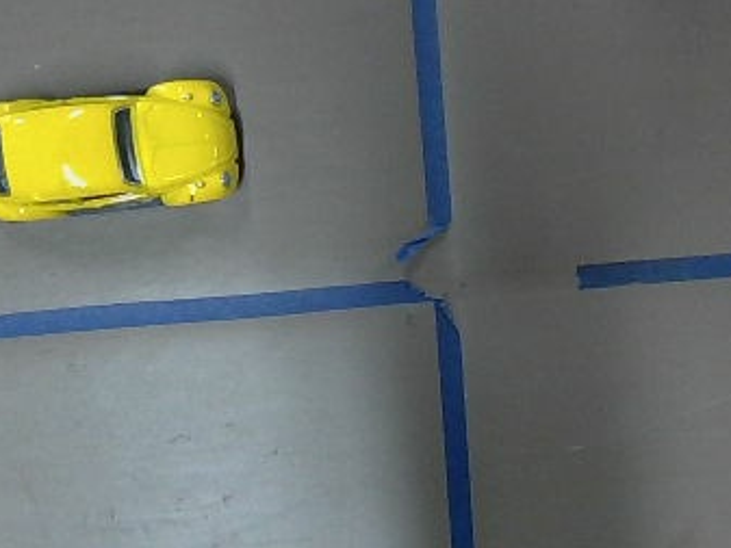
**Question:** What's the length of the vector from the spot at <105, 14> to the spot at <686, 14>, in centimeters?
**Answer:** About 23.6 cm, straight-line.

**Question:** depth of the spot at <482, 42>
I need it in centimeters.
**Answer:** Roughly 41.6 cm from the viewpoint.

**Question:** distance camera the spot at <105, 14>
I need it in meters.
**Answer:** Roughly 0.418 m from the viewpoint.

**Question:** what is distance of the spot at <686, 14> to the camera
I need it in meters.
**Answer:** Estimated at 0.413 m.

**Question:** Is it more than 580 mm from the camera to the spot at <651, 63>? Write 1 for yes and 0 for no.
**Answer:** 0

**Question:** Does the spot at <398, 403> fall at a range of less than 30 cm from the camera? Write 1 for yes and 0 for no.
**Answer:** 0

